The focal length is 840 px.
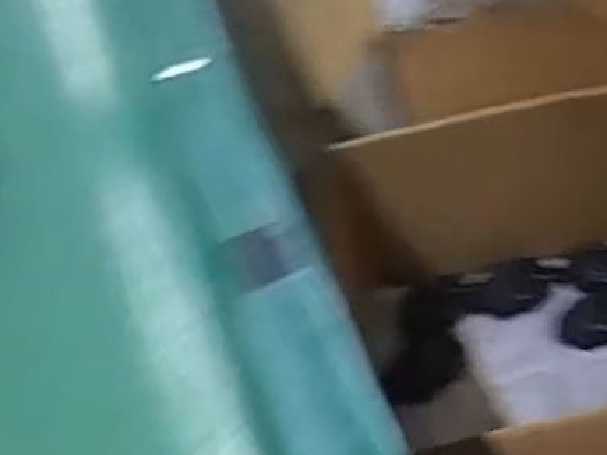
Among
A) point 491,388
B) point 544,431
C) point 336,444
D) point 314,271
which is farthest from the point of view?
point 491,388

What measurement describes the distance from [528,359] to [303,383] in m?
0.72

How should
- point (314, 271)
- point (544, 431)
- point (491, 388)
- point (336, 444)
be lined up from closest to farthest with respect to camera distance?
point (336, 444)
point (314, 271)
point (544, 431)
point (491, 388)

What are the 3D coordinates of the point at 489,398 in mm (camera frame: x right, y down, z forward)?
(234, 217, 1052)

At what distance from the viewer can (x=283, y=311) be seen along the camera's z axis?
41.4 cm

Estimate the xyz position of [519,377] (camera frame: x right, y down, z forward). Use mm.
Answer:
(271, 190, 1038)

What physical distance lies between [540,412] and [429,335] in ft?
0.56

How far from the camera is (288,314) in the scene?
0.41 meters

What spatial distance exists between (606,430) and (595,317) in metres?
0.41

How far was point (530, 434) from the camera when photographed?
690 millimetres

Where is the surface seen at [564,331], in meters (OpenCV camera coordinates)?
(0.336, 0.137, 1.056)

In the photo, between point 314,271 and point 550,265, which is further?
point 550,265

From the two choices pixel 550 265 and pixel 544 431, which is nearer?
pixel 544 431

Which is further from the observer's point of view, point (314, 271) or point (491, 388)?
point (491, 388)

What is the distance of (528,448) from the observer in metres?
0.68

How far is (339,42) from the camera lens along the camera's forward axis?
1.38 metres

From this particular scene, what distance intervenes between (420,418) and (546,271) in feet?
0.82

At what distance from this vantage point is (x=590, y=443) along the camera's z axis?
2.202 ft

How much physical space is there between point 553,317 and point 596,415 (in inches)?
15.73

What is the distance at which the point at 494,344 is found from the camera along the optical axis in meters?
1.05

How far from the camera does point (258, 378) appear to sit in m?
0.40

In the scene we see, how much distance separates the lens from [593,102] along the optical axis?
890mm

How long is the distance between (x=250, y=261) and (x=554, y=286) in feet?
2.42
